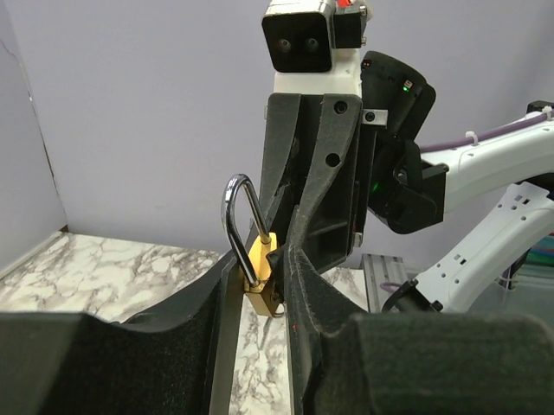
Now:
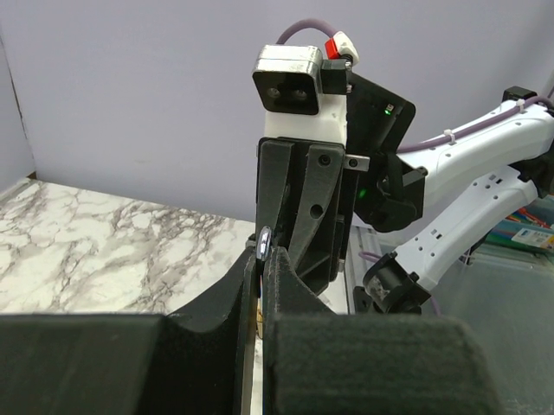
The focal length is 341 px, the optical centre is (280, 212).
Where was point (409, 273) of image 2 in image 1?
[431, 302]
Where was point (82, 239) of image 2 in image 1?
[103, 287]
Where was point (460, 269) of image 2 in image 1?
[501, 294]
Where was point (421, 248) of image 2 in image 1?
[444, 275]
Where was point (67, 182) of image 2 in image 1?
[95, 233]
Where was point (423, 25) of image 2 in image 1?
[421, 45]
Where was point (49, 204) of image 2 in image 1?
[76, 255]
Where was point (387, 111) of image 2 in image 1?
moved
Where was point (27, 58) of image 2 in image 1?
[56, 123]
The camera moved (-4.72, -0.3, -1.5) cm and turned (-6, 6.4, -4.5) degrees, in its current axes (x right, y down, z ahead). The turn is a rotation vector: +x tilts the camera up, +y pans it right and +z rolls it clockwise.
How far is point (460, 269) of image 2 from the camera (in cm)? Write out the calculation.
Match in image 1: (501, 294)
Lens distortion: small
Without the rotation = (501, 294) rotated by (6, -6.4, 4.5) degrees = (442, 267)
Shift in x = 442 − 460 = -18 px
Pixels from centre = 442 − 280 = 162 px
Depth = (focal length × move right − pixels from centre × move ahead) ÷ shift = (341 × (-4.72) − 162 × (-1.5)) ÷ (-18) = (-1609.52 − (-243)) ÷ (-18) = -1366.52 ÷ (-18) = 75.9 cm
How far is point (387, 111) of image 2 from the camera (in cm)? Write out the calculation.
Match in image 1: it moved, so can't triangulate
Depth by eye ≈ 30.4 cm
